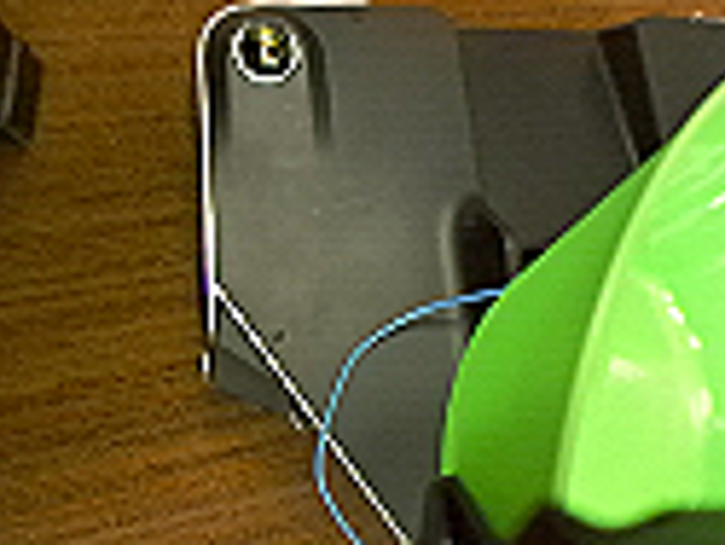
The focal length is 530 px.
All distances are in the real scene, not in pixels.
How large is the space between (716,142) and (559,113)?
21.76 inches

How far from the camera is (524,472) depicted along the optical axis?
4.30 inches

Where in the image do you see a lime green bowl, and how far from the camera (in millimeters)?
(681,304), 174 millimeters

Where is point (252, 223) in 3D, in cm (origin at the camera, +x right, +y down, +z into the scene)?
(-8.7, -3.9, 41.9)

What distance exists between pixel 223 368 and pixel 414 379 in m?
0.148

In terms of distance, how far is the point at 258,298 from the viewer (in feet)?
1.324

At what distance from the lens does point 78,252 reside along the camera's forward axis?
0.544m

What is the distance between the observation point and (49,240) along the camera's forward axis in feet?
1.877

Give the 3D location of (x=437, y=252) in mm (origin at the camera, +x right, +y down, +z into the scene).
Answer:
(65, -18, 452)

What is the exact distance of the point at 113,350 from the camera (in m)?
0.519

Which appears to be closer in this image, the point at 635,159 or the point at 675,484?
the point at 675,484

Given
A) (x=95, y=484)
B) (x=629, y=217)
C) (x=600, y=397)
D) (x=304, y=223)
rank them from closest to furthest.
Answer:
(x=629, y=217) < (x=600, y=397) < (x=304, y=223) < (x=95, y=484)

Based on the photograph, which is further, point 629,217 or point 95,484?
point 95,484

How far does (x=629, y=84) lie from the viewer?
2.225 ft

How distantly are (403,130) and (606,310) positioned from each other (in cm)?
40.3

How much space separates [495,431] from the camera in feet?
0.408

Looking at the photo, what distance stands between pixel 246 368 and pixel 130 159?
0.788 feet

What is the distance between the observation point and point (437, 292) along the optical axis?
439 mm
